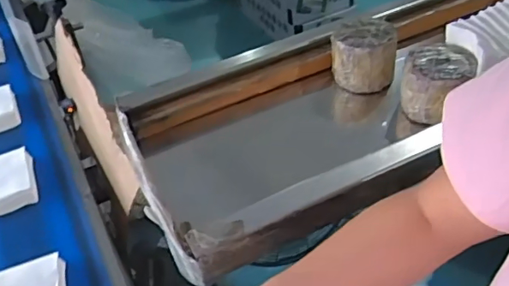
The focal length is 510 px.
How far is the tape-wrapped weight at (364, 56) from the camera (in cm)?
74.8
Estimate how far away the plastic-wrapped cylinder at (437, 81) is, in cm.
67.6
